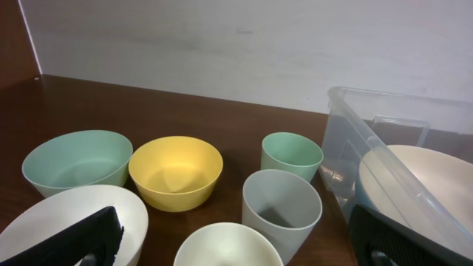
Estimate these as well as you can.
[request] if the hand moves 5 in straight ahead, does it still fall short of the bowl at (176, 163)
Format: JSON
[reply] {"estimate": true}
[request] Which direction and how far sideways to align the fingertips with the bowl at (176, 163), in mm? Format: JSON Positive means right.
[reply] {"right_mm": -94}
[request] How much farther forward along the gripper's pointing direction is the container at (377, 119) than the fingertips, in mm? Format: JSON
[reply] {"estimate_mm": 289}
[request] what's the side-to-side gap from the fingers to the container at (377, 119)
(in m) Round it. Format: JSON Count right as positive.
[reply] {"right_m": 0.23}
